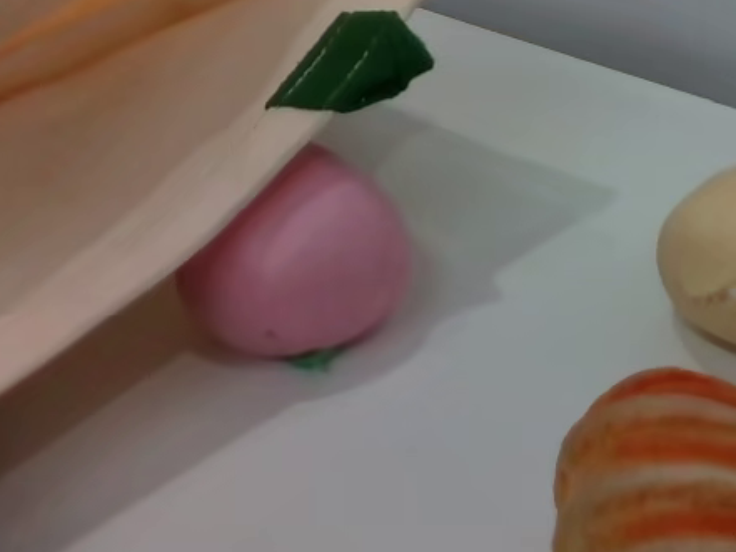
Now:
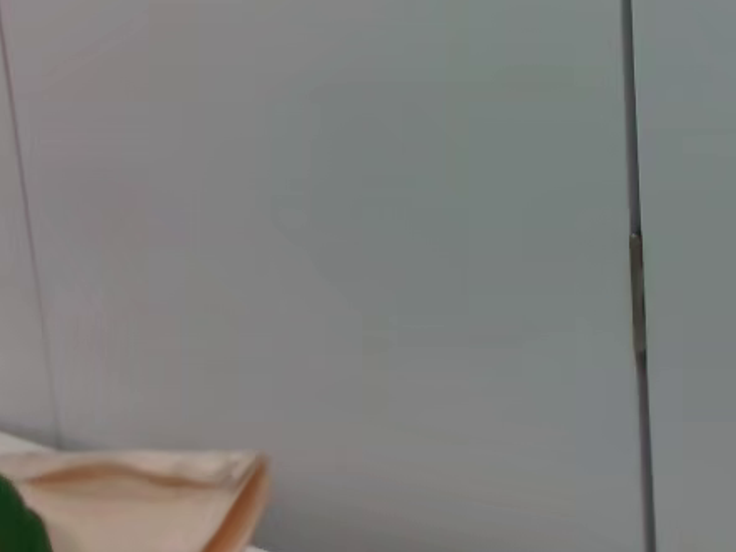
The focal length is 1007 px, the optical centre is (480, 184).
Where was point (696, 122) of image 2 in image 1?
out of view
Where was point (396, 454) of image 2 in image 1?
out of view
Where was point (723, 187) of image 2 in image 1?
out of view
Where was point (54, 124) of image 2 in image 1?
out of view
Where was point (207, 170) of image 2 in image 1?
out of view
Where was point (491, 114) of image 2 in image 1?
out of view
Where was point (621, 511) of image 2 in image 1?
out of view
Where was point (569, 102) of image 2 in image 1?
out of view
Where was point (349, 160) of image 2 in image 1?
out of view
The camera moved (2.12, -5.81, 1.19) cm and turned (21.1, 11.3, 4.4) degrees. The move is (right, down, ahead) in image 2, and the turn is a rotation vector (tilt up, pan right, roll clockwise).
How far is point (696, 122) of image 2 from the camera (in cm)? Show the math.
In image 1: out of view, so can't triangulate
Depth ~ 35.5 cm
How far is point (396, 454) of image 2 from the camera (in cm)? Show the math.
In image 1: out of view, so can't triangulate
Depth ~ 47.9 cm
